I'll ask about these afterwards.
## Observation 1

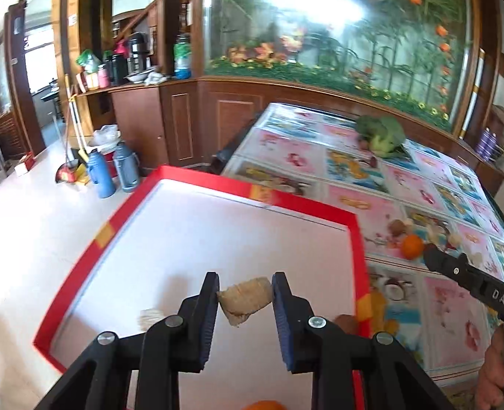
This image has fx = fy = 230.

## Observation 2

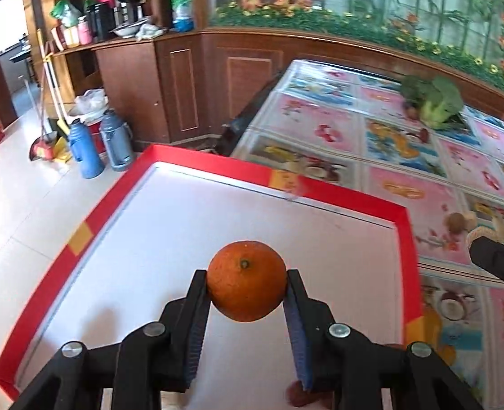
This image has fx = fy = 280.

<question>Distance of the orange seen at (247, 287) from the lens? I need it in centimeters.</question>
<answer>Roughly 9.8 cm</answer>
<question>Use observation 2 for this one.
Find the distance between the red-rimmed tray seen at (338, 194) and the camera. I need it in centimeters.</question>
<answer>Roughly 24.7 cm</answer>
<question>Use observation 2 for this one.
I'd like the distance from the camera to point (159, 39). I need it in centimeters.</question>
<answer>Roughly 111.8 cm</answer>
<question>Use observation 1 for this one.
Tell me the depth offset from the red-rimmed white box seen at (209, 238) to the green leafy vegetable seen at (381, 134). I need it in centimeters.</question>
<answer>Roughly 20.9 cm</answer>
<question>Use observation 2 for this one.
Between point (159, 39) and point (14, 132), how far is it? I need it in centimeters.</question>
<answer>Roughly 228.1 cm</answer>
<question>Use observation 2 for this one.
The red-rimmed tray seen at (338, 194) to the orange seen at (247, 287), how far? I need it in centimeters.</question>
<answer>Roughly 17.5 cm</answer>
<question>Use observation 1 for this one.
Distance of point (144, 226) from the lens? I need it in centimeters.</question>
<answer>Roughly 23.3 cm</answer>
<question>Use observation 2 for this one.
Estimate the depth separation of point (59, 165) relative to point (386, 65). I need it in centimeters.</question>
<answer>Roughly 50.8 cm</answer>
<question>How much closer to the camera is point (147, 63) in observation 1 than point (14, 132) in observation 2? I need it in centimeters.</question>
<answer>79.6 cm</answer>
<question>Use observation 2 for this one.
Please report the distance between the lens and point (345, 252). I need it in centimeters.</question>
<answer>Roughly 22.5 cm</answer>
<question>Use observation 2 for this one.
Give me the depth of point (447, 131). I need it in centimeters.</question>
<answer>Roughly 42.2 cm</answer>
